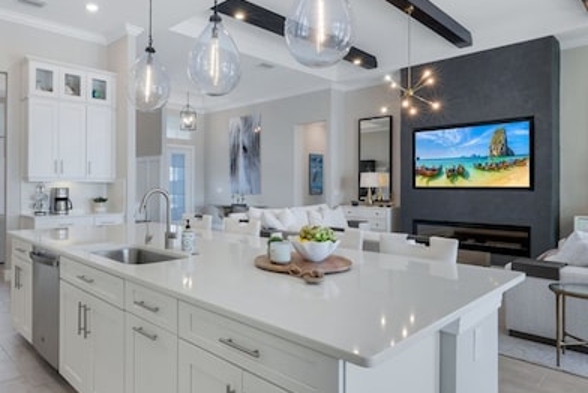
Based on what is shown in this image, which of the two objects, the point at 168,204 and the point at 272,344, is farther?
the point at 168,204

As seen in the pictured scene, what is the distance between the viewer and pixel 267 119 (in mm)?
9360

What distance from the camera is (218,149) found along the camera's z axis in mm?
10469

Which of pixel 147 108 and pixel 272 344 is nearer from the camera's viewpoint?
pixel 272 344

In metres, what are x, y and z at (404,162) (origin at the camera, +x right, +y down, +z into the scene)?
(1.87, -0.58, 7.51)

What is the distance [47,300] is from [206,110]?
867cm

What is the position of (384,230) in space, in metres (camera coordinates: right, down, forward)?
(1.58, 0.61, 7.65)

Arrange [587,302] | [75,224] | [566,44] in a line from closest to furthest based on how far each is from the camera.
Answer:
1. [587,302]
2. [75,224]
3. [566,44]

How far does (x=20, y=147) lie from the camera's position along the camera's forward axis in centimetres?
501

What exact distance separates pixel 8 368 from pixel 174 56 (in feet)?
17.1

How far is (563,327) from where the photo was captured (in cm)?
317

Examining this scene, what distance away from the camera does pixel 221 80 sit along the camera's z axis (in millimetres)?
2911

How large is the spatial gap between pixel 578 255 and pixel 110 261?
3450 mm

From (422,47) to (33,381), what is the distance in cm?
677

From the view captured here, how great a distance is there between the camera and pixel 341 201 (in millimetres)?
8667

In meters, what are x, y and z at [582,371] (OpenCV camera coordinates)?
(1.89, 1.16, 2.97)

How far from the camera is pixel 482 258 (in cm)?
522

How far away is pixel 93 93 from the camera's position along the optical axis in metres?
5.46

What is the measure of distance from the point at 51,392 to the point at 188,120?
514 cm

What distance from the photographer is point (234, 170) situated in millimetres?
9964

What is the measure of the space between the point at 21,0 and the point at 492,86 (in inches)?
252

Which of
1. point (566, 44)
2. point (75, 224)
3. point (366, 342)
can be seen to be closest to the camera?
point (366, 342)

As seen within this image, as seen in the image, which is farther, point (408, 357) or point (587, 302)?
point (587, 302)
